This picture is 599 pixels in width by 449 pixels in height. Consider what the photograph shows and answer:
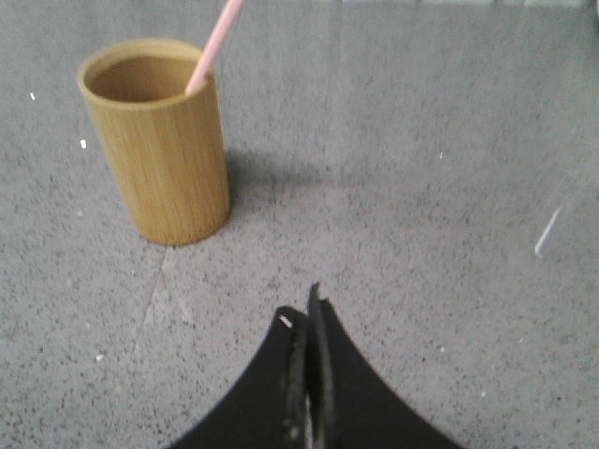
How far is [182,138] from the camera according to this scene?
287 mm

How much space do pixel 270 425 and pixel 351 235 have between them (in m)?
0.30

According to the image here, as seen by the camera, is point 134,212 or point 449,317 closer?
point 449,317

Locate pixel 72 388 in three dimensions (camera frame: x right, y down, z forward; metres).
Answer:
(-0.137, 0.107, 0.284)

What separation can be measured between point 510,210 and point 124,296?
1.015ft

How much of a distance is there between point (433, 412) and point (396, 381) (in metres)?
0.03

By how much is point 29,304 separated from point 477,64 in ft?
1.68

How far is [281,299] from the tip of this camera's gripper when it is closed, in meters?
0.21

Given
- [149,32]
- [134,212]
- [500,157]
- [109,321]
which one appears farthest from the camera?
[149,32]

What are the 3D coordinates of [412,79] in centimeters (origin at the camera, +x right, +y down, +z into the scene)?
(12.9, -15.0, 51.8)

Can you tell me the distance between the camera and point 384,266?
34.5 centimetres

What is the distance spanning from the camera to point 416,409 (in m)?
0.28

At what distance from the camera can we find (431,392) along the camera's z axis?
0.28 m

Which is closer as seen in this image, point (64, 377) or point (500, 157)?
point (64, 377)

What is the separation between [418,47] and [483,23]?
0.377 ft

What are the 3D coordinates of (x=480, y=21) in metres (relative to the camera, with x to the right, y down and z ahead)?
(0.243, -0.255, 0.615)

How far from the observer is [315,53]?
55.6cm

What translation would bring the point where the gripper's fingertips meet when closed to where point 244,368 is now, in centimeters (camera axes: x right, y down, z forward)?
(-3.6, 6.6, 17.7)

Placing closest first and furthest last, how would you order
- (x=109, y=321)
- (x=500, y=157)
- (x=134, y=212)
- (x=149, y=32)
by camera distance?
(x=109, y=321), (x=134, y=212), (x=500, y=157), (x=149, y=32)

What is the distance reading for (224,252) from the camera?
35.4cm

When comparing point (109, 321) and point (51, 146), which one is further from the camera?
point (51, 146)

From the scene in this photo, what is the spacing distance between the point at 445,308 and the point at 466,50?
0.37 metres

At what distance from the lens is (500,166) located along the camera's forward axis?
42.1cm

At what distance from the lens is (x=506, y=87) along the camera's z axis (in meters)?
0.51

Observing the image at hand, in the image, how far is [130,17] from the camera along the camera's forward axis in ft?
2.03

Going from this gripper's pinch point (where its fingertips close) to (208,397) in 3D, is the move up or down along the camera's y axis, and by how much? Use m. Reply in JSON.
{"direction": "down", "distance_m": 0.079}

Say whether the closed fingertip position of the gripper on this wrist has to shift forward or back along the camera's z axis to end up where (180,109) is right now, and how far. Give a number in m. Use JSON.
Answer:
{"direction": "forward", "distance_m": 0.156}
